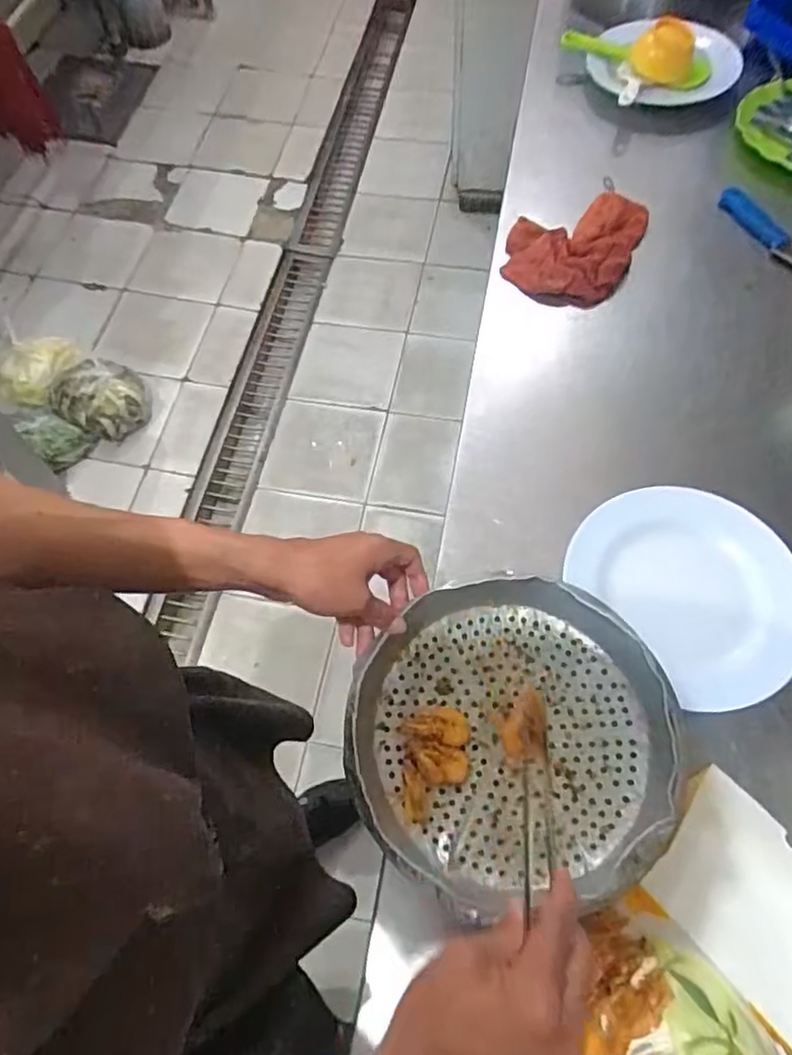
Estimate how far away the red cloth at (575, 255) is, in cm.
82.2
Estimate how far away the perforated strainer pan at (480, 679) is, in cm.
50.0
